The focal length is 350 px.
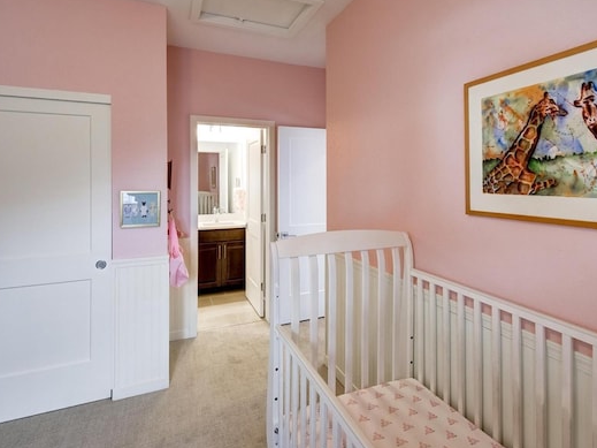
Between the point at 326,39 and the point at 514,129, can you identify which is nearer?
the point at 514,129

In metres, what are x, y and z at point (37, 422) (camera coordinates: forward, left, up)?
(2.27, 1.57, -1.19)

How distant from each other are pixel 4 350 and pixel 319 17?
3.04 metres

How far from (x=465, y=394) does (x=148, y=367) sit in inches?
82.3

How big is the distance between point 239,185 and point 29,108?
3.10m

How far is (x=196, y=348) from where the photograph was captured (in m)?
3.21

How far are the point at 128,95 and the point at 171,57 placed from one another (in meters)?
1.04

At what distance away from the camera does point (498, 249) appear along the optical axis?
1.36 meters

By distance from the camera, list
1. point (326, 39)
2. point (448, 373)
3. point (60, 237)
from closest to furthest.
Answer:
point (448, 373) → point (60, 237) → point (326, 39)

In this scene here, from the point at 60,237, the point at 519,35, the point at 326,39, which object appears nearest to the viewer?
the point at 519,35

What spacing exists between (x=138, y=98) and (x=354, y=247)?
185 cm

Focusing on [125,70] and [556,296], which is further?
[125,70]

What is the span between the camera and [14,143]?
2277 millimetres

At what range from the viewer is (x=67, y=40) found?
7.70 feet

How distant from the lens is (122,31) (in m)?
2.46

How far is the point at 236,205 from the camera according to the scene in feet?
17.6

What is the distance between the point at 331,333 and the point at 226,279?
3.19m

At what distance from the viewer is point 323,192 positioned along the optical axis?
3.75m

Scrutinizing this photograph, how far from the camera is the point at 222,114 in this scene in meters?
3.45

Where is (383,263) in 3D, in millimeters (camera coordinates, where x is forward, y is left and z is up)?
(1782, -441, -200)

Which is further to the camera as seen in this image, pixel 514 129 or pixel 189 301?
pixel 189 301

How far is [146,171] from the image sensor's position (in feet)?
8.34

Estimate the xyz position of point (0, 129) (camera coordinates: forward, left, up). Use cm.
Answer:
(225, 178, 57)
